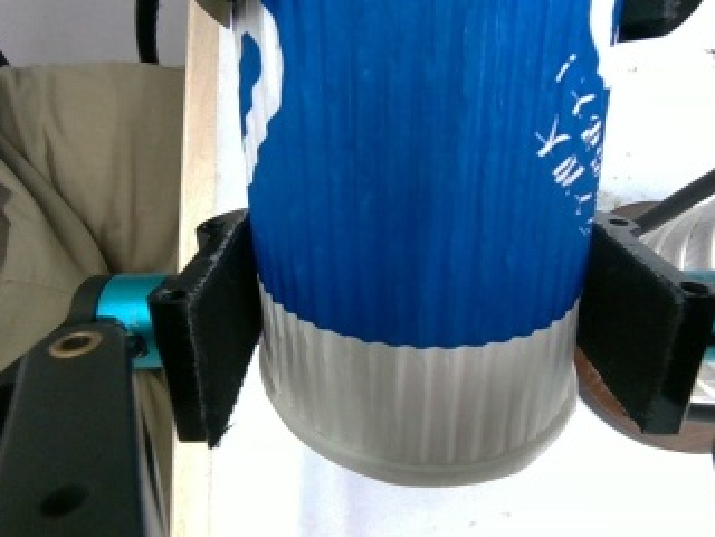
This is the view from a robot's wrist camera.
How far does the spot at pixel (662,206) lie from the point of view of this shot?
6.2 inches
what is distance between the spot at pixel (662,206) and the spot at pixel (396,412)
5.1 inches
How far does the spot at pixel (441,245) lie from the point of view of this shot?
2.7 inches
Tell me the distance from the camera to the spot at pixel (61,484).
1.9 inches
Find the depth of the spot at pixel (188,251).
8.0 inches
